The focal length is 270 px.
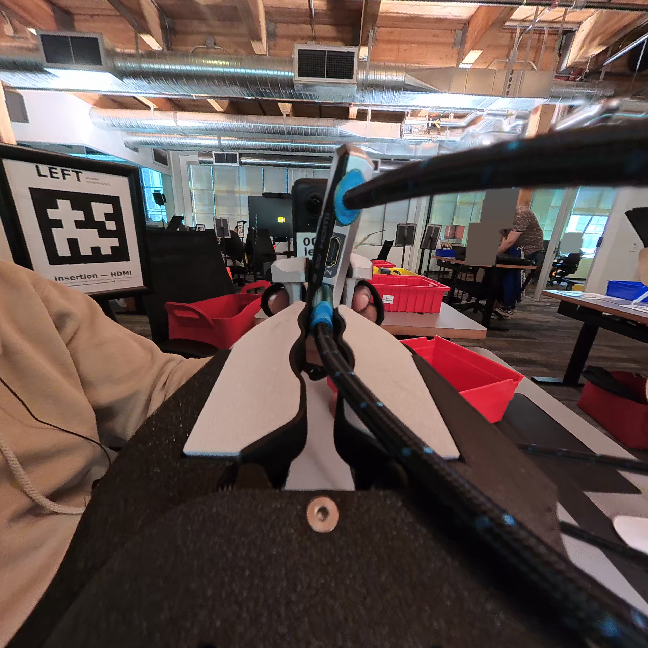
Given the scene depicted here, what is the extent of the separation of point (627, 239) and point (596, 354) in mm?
2359

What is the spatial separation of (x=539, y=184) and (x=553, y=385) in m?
2.778

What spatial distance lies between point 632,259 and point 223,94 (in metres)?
5.982

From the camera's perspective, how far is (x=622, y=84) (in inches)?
123.52

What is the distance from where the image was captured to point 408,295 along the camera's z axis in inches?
39.59

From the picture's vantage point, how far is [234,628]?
38 mm

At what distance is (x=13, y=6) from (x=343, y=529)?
17.597 feet

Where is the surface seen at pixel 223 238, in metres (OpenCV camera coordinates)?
(-1.582, -1.353, 4.298)

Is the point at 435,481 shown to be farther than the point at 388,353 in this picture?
No

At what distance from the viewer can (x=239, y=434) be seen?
0.220ft

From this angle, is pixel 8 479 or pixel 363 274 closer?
pixel 363 274

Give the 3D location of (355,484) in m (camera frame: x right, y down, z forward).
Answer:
(0.044, 0.220, 0.371)

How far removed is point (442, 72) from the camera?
3020mm

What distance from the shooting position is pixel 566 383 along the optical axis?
7.039 ft

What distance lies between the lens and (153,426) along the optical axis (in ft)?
0.224

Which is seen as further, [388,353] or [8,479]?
[8,479]

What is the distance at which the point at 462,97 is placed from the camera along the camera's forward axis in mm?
3161

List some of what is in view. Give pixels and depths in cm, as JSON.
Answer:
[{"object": "stiff blue-collared plug", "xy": [320, 312], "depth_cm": 12.3}]
